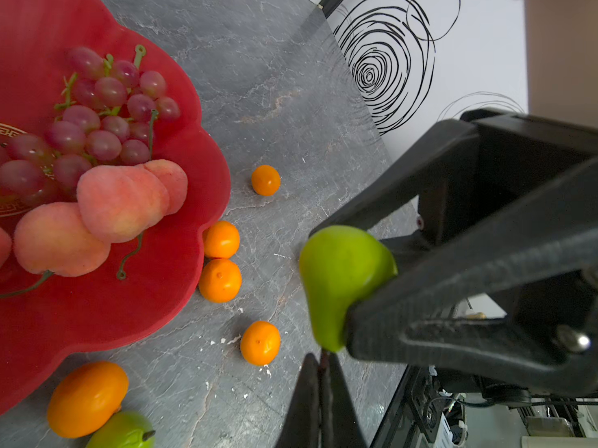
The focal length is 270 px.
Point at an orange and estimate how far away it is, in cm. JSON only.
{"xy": [86, 398], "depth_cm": 13.9}
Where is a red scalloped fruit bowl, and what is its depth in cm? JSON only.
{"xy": [16, 12], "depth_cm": 18.0}
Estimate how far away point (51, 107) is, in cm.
19.5
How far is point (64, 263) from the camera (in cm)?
14.6
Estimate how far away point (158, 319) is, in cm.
15.3
